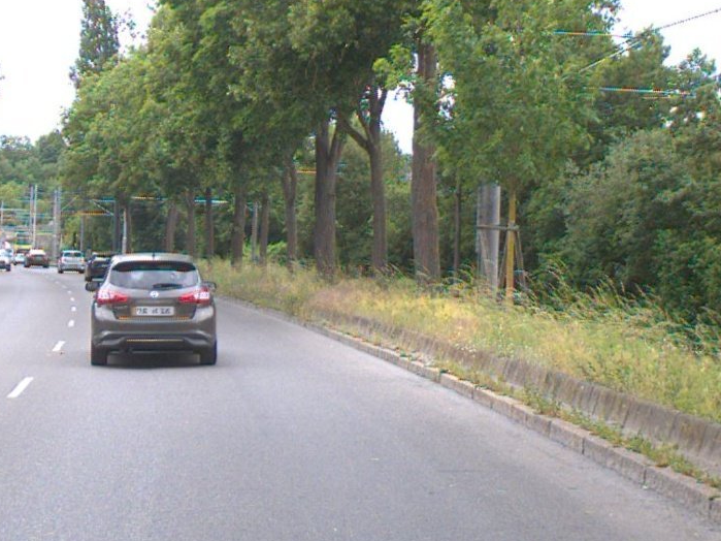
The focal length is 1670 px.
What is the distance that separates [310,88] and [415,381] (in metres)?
18.1

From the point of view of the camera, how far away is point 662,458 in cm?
1161

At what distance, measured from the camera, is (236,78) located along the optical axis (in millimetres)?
42749

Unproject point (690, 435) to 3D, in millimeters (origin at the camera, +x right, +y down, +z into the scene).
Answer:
(2399, 1139, 12287)

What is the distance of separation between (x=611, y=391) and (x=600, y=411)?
24cm

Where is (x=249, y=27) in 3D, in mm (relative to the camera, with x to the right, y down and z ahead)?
(-2610, -5413, 38835)

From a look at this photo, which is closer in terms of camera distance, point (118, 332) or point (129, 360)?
point (118, 332)

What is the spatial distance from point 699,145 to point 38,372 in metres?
39.6

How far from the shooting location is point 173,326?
22.1 meters

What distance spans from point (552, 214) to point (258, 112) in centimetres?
2865

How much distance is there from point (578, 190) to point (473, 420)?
50.4 metres

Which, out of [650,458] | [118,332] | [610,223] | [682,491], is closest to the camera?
[682,491]

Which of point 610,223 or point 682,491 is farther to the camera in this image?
point 610,223

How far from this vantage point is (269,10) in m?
37.4

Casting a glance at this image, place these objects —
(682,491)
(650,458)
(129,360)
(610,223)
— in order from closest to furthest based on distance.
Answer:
(682,491), (650,458), (129,360), (610,223)

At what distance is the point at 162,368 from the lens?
22893 millimetres

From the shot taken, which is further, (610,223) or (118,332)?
(610,223)

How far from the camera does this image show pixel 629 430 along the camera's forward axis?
13284 millimetres

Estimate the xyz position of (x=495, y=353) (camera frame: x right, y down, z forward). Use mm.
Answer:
(1581, 929, 19743)

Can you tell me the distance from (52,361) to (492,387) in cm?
843

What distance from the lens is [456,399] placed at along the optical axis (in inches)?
703

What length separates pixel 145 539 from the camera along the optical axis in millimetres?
8942

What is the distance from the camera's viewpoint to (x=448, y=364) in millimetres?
20403
